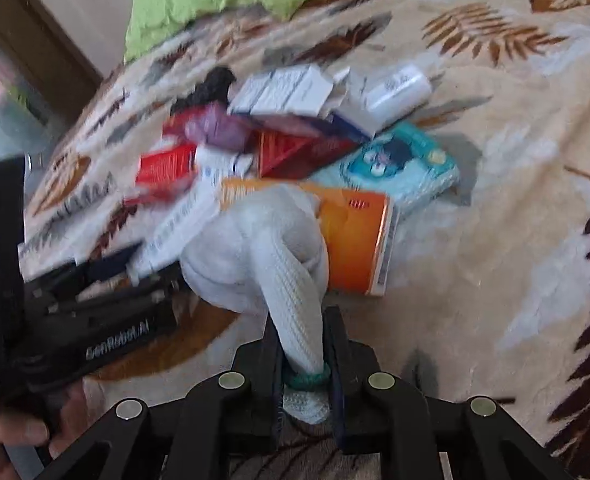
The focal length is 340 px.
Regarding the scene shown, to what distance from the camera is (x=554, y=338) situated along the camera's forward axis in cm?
11.0

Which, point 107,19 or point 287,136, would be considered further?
point 107,19

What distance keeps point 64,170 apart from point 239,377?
1.825 ft

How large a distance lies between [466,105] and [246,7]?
0.48 meters

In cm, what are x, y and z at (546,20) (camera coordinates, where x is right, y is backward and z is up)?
(26.8, -21.8, 23.0)

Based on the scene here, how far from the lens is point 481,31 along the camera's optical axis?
0.805 feet

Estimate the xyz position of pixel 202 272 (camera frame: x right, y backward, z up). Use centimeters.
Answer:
(-3.8, -13.2, -1.4)

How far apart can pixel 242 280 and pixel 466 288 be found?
0.10 m

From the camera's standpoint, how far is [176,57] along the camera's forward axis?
0.51 m

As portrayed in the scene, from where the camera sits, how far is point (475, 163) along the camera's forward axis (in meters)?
0.18

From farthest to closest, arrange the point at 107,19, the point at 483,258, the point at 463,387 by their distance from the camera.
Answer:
the point at 107,19 → the point at 483,258 → the point at 463,387

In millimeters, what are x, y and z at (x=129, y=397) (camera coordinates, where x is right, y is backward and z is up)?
(-107, -180, -103)

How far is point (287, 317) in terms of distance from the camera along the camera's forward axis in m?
0.10

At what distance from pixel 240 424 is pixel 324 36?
39.7cm

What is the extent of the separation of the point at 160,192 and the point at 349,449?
255 mm

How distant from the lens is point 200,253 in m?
0.13

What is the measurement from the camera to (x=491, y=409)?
0.06 m

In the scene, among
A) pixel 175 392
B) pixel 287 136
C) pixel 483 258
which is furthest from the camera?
pixel 287 136

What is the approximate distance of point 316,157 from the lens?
212 mm

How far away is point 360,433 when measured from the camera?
0.07 metres

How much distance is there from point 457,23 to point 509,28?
0.193 ft

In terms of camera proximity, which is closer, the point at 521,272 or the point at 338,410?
the point at 338,410

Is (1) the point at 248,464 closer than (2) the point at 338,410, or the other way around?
(2) the point at 338,410
